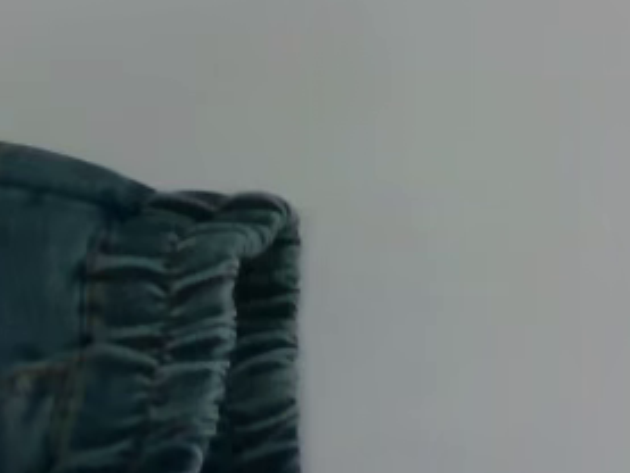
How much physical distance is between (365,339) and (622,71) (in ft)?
0.34

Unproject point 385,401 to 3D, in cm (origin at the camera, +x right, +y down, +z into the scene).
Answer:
(1.7, 3.9, 32.8)

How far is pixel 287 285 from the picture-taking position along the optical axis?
34.8cm

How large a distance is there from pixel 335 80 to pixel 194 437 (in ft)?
0.42

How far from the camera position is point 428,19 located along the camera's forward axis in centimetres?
39.8

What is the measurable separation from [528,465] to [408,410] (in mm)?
31

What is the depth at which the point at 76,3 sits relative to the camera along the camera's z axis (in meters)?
0.43

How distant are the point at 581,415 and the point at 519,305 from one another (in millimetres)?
32

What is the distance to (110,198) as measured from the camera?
0.36 metres

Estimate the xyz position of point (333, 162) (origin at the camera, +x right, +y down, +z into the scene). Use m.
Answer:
(0.005, -0.020, 0.374)

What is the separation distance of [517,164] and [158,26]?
0.413 feet

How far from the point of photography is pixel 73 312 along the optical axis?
0.34m

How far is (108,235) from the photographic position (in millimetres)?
352

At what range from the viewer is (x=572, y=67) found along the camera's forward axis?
1.237ft

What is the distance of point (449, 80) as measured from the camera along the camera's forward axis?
1.257ft

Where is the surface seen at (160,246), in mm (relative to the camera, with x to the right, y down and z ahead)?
(-38, 3, 339)

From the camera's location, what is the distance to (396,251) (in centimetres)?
35.3

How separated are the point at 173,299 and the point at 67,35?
130mm
